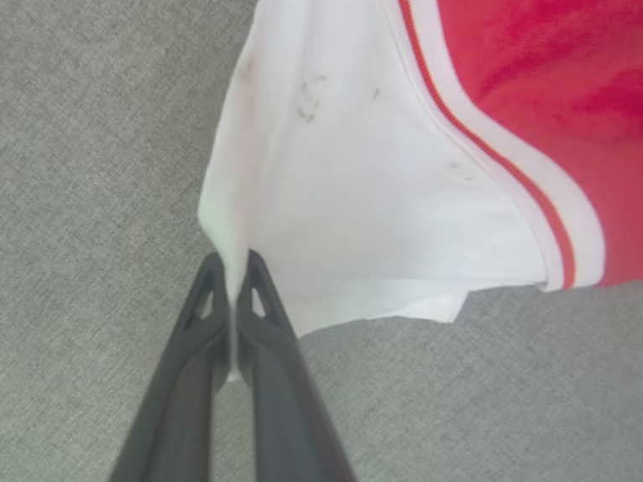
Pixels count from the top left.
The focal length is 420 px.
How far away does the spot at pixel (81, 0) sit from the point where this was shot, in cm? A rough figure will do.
14
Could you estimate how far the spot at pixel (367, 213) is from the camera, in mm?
149
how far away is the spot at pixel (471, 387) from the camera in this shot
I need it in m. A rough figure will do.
0.18
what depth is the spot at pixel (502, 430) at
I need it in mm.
186
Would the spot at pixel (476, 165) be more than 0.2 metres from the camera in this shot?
No
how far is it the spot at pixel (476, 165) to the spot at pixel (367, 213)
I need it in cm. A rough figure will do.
4
